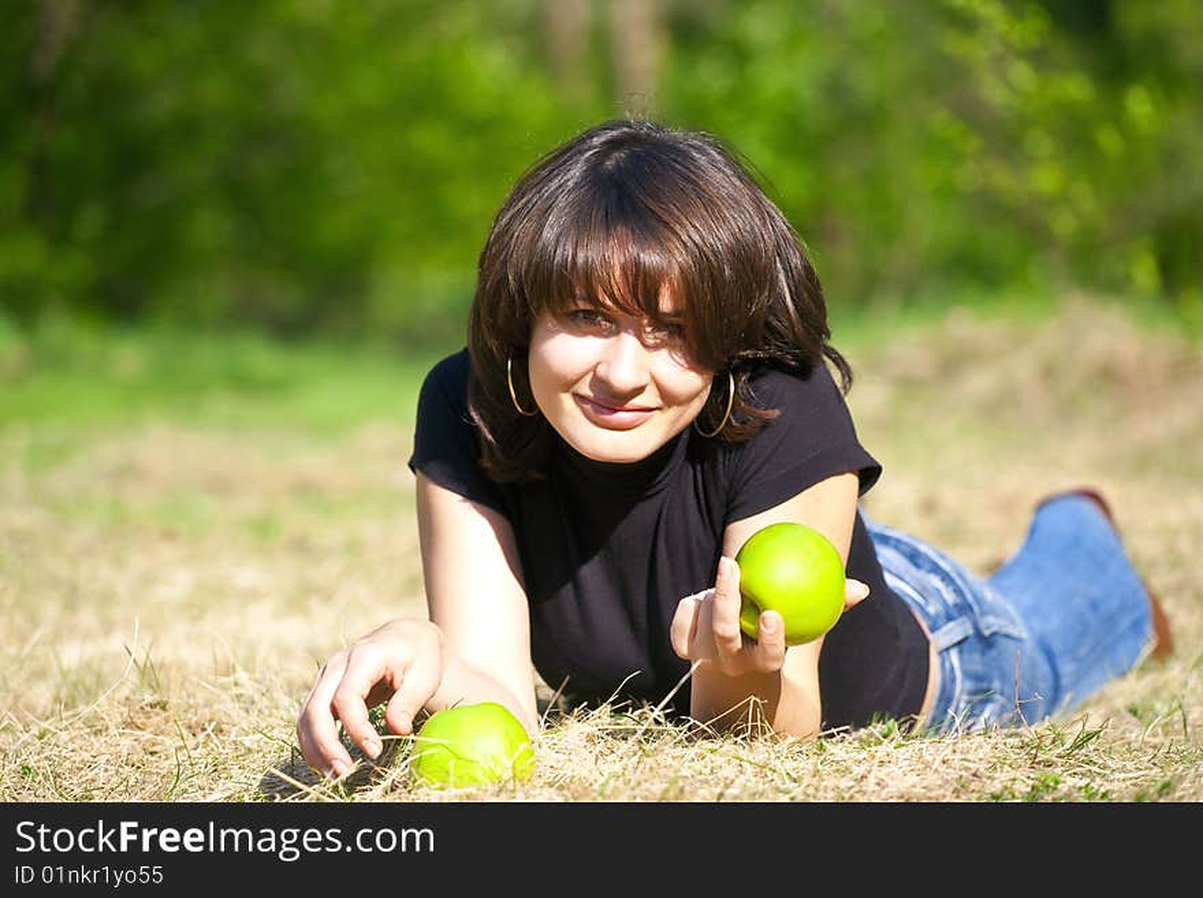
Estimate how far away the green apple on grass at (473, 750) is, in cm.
256.8
